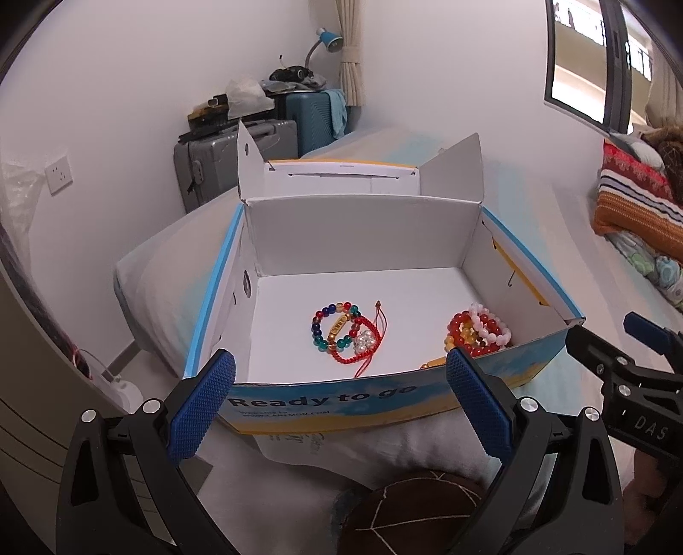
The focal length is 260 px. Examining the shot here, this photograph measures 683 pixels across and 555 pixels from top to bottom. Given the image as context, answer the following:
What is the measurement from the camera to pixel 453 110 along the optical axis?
1.025m

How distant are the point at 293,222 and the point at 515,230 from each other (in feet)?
1.857

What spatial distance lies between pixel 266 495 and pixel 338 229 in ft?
2.345

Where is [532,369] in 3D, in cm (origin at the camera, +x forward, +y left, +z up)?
(20.8, -20.1, -9.2)

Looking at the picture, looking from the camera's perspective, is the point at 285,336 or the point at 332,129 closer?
the point at 285,336

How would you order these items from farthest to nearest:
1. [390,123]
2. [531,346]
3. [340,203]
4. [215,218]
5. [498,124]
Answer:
[390,123]
[498,124]
[215,218]
[340,203]
[531,346]

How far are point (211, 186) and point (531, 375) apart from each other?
895mm

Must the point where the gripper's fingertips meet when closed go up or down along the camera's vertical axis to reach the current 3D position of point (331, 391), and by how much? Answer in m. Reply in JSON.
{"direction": "down", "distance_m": 0.030}

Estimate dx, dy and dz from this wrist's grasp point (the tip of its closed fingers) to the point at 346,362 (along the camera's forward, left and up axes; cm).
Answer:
(14.1, -0.9, -5.2)

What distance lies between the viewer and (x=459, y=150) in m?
0.381

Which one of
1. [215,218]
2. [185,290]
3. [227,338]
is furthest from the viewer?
[215,218]

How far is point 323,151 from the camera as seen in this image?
0.890m

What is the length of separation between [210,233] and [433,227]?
15.45 inches

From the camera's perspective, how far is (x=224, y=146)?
2.212 ft

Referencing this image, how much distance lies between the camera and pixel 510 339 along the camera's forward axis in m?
0.286

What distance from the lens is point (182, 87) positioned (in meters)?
0.629

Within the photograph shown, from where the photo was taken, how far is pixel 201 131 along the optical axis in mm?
677

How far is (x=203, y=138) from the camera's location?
67.7 cm

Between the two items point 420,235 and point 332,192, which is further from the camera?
point 332,192

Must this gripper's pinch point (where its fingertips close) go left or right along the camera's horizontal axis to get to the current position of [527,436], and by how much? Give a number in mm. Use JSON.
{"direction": "right", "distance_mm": 52}

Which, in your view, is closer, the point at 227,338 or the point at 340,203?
the point at 227,338

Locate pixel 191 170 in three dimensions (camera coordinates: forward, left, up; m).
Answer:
(0.719, 0.488, 0.363)

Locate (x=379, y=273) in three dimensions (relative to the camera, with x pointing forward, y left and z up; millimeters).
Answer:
(387, -60, 11)

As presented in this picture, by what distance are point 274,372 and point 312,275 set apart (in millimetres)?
160

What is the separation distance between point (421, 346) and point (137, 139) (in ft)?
3.248

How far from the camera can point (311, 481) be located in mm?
563

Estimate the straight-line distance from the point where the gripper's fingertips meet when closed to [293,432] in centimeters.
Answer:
13.1
